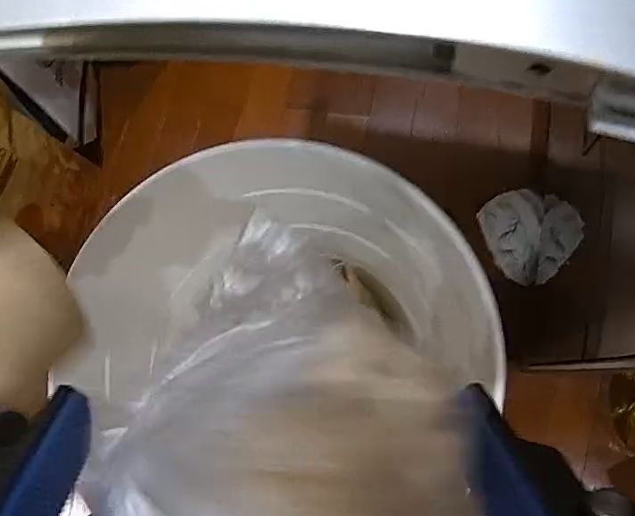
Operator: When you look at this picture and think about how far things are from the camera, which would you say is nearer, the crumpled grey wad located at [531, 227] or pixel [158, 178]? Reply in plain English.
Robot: Looks like pixel [158, 178].
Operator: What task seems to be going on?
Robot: A clear plastic bag seems to be going into or coming out of a white round bin.
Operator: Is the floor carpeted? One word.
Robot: No
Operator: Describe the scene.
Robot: A round white bin stands on a reddish-brown wooden floor, with a blurry clear plastic bag held over its opening. A crumpled greyish-white wad lies on the floor to the right of the bin. Blue gripper fingers show at the lower left and right, and a pale edge runs across the top.
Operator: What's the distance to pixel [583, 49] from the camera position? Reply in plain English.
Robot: I'd say 73 mm.
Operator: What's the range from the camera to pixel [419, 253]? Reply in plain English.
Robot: Estimated at 353 mm.
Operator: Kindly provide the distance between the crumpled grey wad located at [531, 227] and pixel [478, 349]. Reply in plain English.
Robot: Best guess: 496 mm.
